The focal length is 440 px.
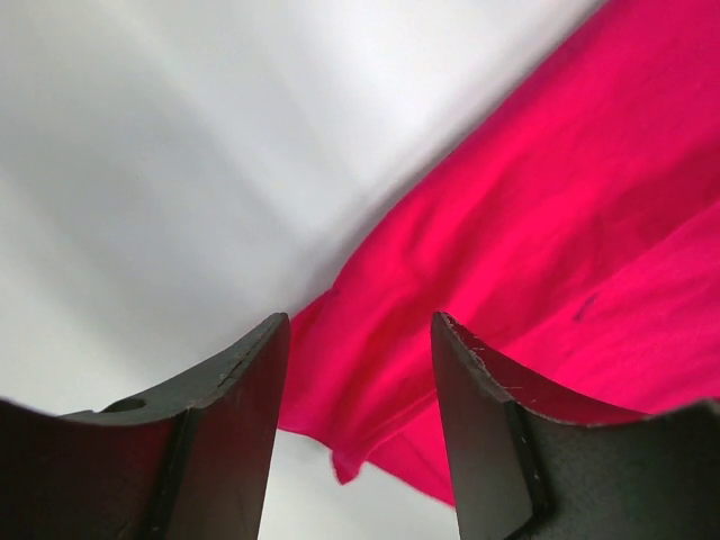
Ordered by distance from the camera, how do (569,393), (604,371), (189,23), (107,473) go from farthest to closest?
1. (604,371)
2. (189,23)
3. (569,393)
4. (107,473)

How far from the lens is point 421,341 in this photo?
0.693 feet

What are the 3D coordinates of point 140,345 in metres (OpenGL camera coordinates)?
(-0.108, -0.035, -0.210)

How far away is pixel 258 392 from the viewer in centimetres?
10.8

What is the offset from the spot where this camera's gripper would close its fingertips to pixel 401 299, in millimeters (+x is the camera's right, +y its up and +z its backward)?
(19, 6, -55)

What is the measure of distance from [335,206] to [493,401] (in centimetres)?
12.6

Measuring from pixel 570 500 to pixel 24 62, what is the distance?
0.702ft

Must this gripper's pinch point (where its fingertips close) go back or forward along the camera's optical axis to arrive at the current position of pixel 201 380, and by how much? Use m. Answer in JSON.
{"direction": "back", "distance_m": 0.061}

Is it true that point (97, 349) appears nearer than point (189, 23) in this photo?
No

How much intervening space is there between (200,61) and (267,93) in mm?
27

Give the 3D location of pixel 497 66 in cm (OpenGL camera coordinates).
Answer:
(5.3, 8.1, -17.1)

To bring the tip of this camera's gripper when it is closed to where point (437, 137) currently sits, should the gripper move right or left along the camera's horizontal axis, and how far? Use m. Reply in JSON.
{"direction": "right", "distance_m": 0.032}

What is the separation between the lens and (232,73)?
0.547ft

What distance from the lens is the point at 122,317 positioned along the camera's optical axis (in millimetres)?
203

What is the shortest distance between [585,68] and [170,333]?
0.213 m

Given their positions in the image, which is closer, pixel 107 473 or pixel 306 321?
pixel 107 473

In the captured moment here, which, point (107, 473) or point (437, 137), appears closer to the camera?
point (107, 473)

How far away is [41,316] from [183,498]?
0.600 feet

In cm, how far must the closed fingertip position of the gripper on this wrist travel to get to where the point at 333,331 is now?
6.3

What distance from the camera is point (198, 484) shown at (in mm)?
70

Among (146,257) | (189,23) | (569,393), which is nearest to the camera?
(569,393)

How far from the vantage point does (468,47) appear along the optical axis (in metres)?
0.168

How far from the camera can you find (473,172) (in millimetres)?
182

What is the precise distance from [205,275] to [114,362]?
68 millimetres

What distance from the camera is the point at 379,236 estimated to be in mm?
189

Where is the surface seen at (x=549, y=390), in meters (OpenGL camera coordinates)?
(0.035, -0.022, -0.083)

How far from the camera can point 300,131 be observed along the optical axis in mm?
176
